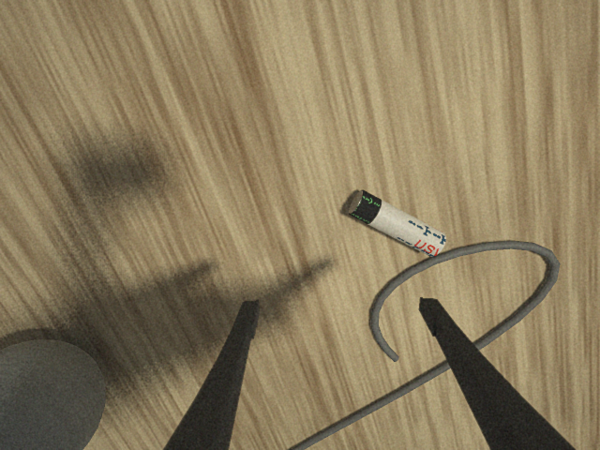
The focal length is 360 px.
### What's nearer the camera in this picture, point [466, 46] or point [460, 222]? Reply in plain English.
Point [466, 46] is in front.

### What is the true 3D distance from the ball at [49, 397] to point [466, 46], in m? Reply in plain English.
Just about 0.256 metres.

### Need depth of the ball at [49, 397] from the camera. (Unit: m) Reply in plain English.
The depth is 0.174 metres.

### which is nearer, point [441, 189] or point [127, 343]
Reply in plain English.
Point [441, 189].

